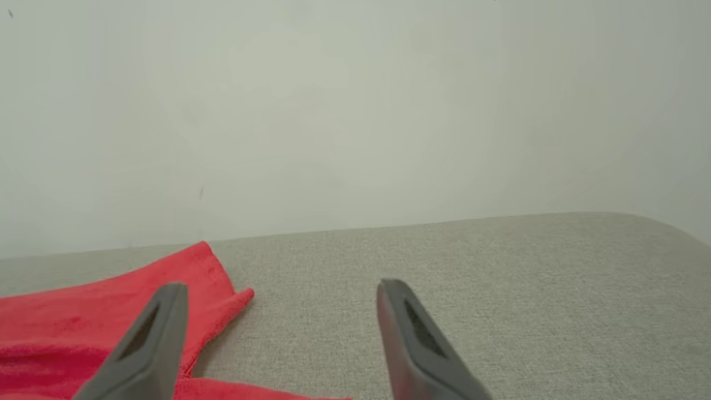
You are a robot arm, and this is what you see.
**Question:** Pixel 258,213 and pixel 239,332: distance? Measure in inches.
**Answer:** about 15 in

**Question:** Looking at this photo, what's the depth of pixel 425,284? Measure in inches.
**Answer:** about 14 in

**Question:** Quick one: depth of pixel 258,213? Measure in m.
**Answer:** about 0.66 m

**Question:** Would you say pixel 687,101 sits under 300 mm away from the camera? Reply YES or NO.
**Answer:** NO

